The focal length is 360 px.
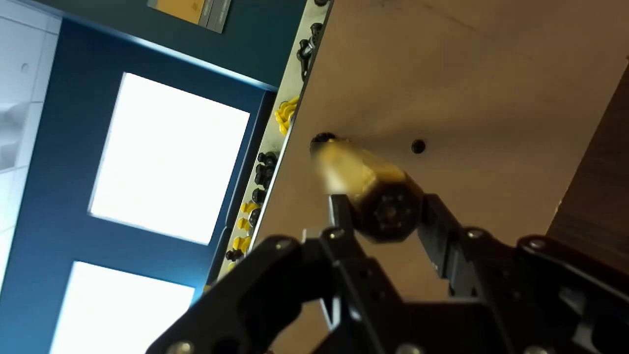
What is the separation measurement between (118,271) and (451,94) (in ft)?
11.954

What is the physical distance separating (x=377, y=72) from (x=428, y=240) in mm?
203

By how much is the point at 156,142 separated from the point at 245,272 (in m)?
3.277

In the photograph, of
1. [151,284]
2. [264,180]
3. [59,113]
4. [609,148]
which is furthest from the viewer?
[151,284]

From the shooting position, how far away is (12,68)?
2.475 meters

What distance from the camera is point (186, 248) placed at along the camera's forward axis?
10.866 feet

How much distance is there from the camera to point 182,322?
87 millimetres

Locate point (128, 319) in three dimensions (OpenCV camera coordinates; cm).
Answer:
(-177.7, 134.2, 340.5)

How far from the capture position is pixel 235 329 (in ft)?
0.280

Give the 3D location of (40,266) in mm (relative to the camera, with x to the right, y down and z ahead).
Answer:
(-2451, 784, 3193)

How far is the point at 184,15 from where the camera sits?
169.4 centimetres

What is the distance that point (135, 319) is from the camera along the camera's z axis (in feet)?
11.204

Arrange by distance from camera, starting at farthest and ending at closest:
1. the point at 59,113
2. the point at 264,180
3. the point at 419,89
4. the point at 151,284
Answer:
the point at 151,284, the point at 59,113, the point at 264,180, the point at 419,89

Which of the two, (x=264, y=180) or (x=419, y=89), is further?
(x=264, y=180)

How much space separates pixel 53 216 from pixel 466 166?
3691 mm

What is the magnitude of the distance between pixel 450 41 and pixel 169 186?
3196 millimetres

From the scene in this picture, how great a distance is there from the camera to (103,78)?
291.1 centimetres

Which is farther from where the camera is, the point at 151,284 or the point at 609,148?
the point at 151,284

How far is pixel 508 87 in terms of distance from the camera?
1.112 ft

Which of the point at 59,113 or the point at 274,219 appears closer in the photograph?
the point at 274,219

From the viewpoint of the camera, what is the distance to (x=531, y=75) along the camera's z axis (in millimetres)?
339

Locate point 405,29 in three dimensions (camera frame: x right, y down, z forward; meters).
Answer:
(0.076, -0.128, 0.311)

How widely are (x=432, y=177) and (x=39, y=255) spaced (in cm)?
387.0
